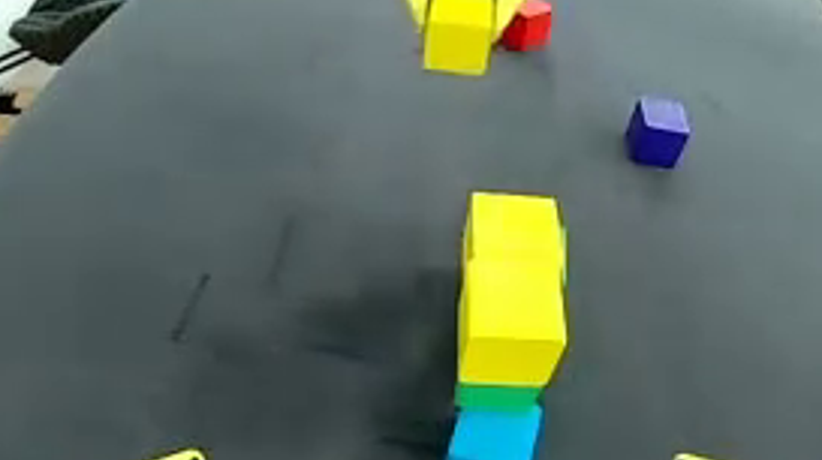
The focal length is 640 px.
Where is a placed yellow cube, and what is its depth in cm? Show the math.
Location: (510, 226)
Opposite edges: (465, 232), (564, 239)
Apparent size = √((564 − 465)² + (239 − 232)²) = 99 px
Actual size ≈ 3.5 cm
Distance = focal length × actual size ÷ apparent size = 640 × 3.5 ÷ 99 = 22.6 cm
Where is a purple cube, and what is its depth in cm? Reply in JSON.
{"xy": [657, 130], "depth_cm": 36.5}
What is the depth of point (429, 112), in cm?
39.7
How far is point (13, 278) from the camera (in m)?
0.28
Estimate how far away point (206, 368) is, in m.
0.27
